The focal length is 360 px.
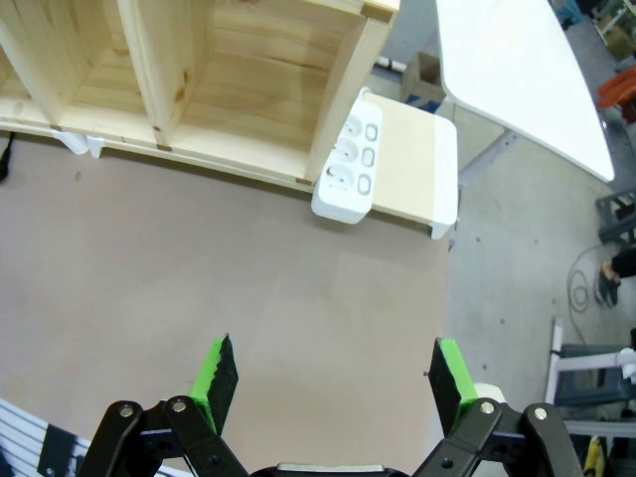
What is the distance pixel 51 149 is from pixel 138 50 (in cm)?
33.1

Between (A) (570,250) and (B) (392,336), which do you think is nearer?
(B) (392,336)

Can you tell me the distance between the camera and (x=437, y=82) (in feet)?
5.48

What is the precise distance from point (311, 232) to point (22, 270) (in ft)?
1.44

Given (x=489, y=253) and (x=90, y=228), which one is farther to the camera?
(x=489, y=253)

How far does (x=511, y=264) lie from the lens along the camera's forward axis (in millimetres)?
1661

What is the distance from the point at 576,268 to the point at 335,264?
1.99 meters

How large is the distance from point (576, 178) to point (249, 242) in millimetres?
2476

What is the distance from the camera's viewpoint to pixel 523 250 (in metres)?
1.71

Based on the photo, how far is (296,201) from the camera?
1.697 ft

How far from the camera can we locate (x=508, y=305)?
1.59 meters

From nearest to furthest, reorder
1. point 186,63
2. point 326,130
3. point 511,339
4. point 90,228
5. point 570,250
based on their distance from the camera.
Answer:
point 326,130 → point 186,63 → point 90,228 → point 511,339 → point 570,250

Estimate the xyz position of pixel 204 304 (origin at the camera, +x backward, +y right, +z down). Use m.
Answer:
(-0.447, -0.149, 0.075)

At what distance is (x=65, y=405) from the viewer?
361 mm

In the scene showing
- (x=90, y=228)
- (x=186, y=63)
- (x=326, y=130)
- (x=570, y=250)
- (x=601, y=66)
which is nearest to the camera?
(x=326, y=130)

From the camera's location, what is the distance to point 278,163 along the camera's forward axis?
45.0 cm

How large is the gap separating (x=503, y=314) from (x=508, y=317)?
1.42 inches

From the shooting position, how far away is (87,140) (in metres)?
0.43

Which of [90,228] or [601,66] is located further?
[601,66]

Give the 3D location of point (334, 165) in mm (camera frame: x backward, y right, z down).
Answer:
(-448, 20, -103)

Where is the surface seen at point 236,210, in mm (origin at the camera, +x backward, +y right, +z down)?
(-493, -116, -52)

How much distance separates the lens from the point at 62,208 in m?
0.43

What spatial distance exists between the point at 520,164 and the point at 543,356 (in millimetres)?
1117
